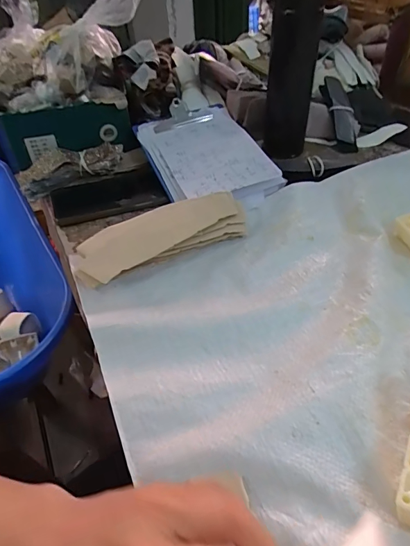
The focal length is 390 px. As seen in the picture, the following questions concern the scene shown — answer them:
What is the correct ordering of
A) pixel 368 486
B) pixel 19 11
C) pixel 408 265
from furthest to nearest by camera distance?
1. pixel 19 11
2. pixel 408 265
3. pixel 368 486

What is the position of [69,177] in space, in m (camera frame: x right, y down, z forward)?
(-0.195, -0.137, 0.561)

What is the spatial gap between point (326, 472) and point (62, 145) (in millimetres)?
536

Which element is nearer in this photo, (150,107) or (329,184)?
(329,184)

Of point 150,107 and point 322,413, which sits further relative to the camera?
point 150,107

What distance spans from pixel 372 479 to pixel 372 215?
1.020 feet

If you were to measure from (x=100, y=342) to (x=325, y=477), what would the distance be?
208mm

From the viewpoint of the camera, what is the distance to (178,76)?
0.637m

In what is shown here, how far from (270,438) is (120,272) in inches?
8.30

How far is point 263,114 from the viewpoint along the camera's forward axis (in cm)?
62.4

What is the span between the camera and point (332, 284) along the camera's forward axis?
1.333ft

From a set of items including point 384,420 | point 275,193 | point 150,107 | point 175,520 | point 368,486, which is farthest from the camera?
point 150,107

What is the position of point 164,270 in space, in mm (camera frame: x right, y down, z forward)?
(-45, -3, 429)

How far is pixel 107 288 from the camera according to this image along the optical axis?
0.408 m

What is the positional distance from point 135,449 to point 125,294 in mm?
159

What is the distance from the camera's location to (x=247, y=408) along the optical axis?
307mm

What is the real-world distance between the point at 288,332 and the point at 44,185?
1.272 feet

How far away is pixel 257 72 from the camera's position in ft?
2.347

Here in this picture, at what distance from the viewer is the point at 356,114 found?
2.149 ft

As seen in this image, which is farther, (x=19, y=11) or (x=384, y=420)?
(x=19, y=11)

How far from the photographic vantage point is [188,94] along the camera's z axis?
0.618 metres

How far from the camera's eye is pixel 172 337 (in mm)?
356

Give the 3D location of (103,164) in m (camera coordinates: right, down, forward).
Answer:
(-0.144, -0.155, 0.558)
